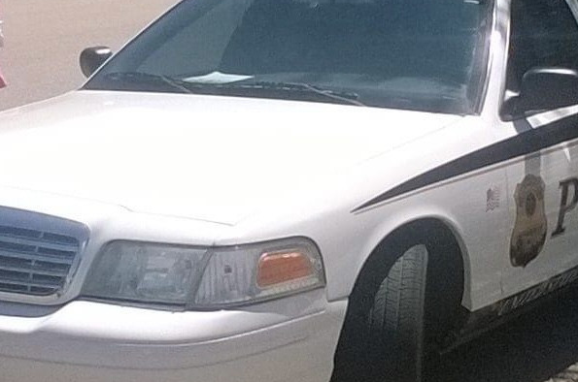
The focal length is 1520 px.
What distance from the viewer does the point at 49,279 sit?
4269mm

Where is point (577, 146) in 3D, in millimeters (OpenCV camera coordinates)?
(1113, -171, 5898)

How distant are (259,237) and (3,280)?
29.2 inches

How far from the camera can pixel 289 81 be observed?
18.6 feet

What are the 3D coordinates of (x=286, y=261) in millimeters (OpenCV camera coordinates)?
(-8, 200, 4329)

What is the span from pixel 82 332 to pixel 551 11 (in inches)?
114

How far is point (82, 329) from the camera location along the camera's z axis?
4.14 metres

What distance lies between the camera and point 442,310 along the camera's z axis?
17.1 ft

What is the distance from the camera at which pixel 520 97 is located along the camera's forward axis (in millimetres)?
5504

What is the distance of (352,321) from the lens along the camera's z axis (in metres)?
4.61

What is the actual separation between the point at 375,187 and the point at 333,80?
1.09m

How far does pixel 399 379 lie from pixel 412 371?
0.06 meters

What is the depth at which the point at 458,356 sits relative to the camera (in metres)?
6.39

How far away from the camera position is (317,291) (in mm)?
4416

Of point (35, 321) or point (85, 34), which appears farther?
point (85, 34)

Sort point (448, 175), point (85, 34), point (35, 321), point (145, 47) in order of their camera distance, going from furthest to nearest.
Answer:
1. point (85, 34)
2. point (145, 47)
3. point (448, 175)
4. point (35, 321)

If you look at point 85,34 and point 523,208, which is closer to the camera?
point 523,208

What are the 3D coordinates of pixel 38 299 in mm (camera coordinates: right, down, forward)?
(-700, 303, 4251)

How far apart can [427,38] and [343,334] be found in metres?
1.57

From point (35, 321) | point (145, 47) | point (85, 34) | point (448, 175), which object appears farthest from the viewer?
point (85, 34)

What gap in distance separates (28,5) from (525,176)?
4793 cm

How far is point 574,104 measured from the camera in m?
5.68
